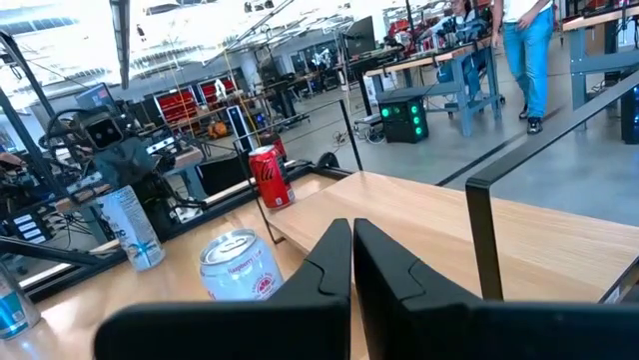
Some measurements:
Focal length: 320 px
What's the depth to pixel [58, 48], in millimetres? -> 3549 mm
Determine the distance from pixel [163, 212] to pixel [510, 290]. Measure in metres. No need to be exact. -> 0.65 m
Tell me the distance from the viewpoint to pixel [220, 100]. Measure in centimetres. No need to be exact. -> 418 cm
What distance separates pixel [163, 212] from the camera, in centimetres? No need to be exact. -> 69 cm
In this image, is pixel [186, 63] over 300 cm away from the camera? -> Yes
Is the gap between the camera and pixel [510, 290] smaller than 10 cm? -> No
